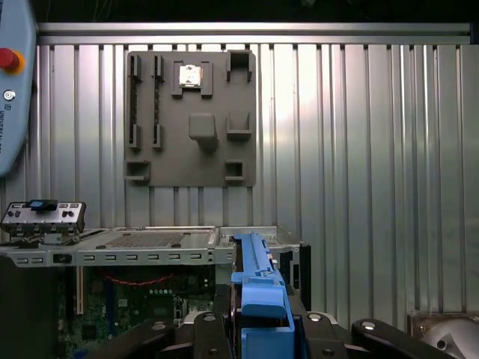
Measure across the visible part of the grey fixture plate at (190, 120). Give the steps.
True size ≈ 21.6 cm
Opposite edges: (190, 52), (190, 186)
Size in pixels = 186 - 52 = 134 px
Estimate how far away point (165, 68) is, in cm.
47.0
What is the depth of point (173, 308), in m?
0.458
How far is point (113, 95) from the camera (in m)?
0.480
